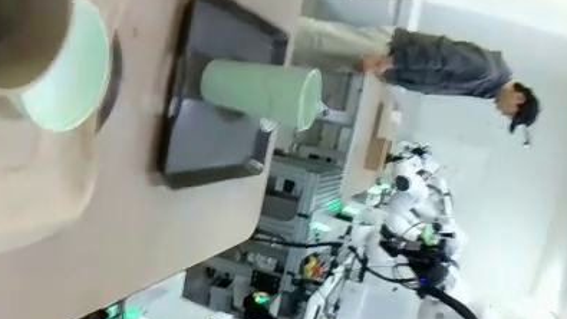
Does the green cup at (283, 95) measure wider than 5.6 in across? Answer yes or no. no
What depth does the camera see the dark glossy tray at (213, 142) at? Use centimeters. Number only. 83.8
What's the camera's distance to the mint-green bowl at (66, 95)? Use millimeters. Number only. 443
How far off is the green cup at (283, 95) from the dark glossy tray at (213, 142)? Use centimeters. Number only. 18.9
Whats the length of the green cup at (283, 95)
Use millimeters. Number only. 178
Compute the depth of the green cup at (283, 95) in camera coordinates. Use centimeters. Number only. 68.5
